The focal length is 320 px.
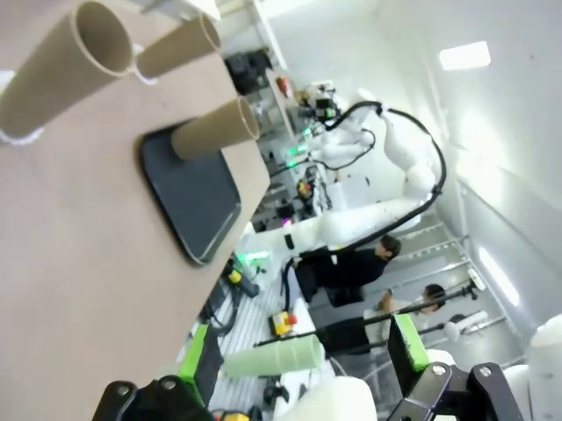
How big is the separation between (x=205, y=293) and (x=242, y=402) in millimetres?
452

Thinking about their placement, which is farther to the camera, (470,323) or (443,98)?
(443,98)

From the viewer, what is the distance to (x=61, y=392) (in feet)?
0.742

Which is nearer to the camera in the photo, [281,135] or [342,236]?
[342,236]

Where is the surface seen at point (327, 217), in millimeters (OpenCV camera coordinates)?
(151, 8, 1062)

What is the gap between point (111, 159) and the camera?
41.8 centimetres

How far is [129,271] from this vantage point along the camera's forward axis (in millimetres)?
394

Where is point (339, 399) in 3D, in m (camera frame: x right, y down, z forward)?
(0.075, 0.244, 0.369)

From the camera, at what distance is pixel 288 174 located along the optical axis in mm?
2556

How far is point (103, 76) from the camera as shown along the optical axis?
8.70 inches

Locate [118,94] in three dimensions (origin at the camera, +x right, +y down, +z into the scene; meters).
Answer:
(-0.276, -0.202, 0.461)

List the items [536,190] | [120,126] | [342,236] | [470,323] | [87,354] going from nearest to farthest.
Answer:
[87,354]
[120,126]
[342,236]
[470,323]
[536,190]

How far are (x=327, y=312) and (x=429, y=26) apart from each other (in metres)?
3.604

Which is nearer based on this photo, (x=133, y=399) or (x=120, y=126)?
(x=133, y=399)

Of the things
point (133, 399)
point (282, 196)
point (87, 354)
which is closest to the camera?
point (133, 399)

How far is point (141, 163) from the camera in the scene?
1.600 ft

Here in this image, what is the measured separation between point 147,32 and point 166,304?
1.916ft

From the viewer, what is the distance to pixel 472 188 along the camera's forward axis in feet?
10.964

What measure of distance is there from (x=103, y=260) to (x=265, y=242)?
0.786m

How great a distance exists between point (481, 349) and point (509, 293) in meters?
0.724

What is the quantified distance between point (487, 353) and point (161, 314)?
3.253m

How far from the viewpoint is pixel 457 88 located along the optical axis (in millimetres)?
2969

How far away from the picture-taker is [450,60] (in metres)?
2.755
